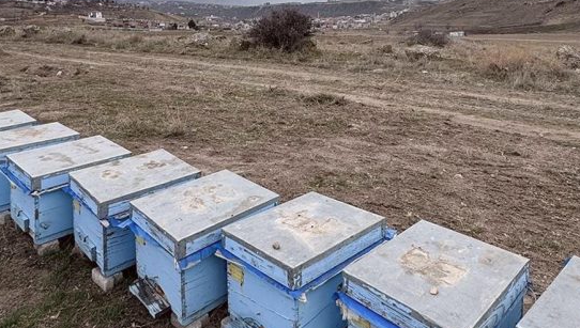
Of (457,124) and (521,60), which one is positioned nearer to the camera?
(457,124)

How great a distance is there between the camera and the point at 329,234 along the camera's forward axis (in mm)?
2506

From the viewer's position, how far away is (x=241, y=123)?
26.6 feet

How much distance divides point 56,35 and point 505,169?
90.2ft

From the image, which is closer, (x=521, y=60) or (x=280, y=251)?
(x=280, y=251)

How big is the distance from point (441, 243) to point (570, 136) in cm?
595

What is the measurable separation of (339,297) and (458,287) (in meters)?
0.57

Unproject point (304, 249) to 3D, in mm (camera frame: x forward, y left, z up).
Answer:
(2336, -78, -448)

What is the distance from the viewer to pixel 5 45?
23880 millimetres

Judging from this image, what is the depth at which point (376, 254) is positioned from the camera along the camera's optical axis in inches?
89.7

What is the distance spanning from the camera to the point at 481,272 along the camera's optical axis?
6.88ft

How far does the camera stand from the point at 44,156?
3.86 meters

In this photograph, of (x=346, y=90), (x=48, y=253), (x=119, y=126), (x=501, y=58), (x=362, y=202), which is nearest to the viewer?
(x=48, y=253)

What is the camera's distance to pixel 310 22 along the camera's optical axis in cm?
1980

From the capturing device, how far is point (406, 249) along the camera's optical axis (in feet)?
7.61

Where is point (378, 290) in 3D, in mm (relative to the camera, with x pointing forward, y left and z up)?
(1978, -398, -567)

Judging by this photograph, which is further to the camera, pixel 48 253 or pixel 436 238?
pixel 48 253

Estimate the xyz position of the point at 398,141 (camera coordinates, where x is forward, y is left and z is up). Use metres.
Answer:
(6.95, -1.71, 0.35)

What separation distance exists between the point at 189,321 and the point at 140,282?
21.1 inches

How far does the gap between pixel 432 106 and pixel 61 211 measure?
7.44 metres

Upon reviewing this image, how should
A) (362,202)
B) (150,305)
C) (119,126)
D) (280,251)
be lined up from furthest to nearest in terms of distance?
1. (119,126)
2. (362,202)
3. (150,305)
4. (280,251)

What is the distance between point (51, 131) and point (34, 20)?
62.5m

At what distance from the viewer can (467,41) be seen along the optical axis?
28.5 metres
